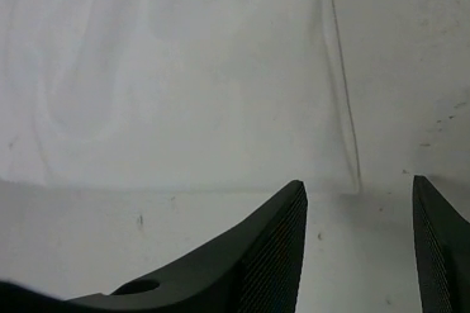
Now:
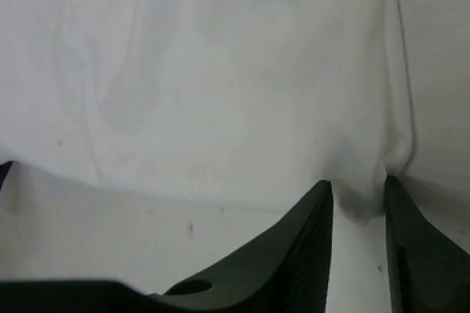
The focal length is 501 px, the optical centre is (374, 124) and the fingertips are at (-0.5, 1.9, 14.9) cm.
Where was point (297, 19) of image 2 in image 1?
[245, 17]
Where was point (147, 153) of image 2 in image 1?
[100, 151]
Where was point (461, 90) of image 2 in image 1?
[385, 69]
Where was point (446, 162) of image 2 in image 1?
[375, 133]
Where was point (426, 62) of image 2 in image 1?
[356, 48]
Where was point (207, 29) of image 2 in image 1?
[161, 29]
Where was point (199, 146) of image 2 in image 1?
[152, 140]
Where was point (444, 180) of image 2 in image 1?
[373, 149]
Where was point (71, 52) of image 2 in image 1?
[23, 55]
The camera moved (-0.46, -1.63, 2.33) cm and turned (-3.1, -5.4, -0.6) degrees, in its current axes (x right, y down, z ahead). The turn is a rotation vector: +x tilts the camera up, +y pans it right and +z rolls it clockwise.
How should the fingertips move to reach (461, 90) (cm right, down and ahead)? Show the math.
In image 1: (385, 69)
Lens distortion: small
Without the rotation = (385, 69) rotated by (3.1, 5.4, 0.6) degrees = (433, 41)
Disparity in y = 41 - 90 = -49 px
Pixels from centre = 41 - 124 = -83 px
Depth = (focal length * move down - pixels from centre * move ahead) / disparity = (501 * (-1.63) - (-83) * 2.33) / (-49) = (-816.63 - (-193.39)) / (-49) = -623.24 / (-49) = 12.7 cm
Right of the camera = (x - centre x) * depth / focal length = (461 - 374) * 12.7 / 501 = 2.2 cm
Down from the camera = (y - centre y) * depth / focal length = (90 - 124) * 12.7 / 501 = -0.9 cm
Offset = (right, down, depth) - fingertips = (2.2, -0.9, 12.7) - (-0.5, 1.9, 14.9) = (2.7, -2.8, -2.2) cm
Is that point where the fingertips would close? no
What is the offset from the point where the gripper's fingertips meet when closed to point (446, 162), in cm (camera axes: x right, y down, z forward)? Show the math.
In image 1: (375, 133)
Lens distortion: small
Without the rotation = (375, 133) rotated by (3.1, 5.4, 0.6) degrees = (422, 106)
Disparity in y = 106 - 162 = -56 px
Pixels from centre = 106 - 124 = -18 px
Depth = (focal length * move down - pixels from centre * move ahead) / disparity = (501 * (-1.63) - (-18) * 2.33) / (-56) = (-816.63 - (-41.94)) / (-56) = -774.69 / (-56) = 13.8 cm
Right of the camera = (x - centre x) * depth / focal length = (446 - 374) * 13.8 / 501 = 2.0 cm
Down from the camera = (y - centre y) * depth / focal length = (162 - 124) * 13.8 / 501 = 1.0 cm
Offset = (right, down, depth) - fingertips = (2.0, 1.0, 13.8) - (-0.5, 1.9, 14.9) = (2.5, -0.9, -1.1) cm
Is that point where the fingertips would close? maybe
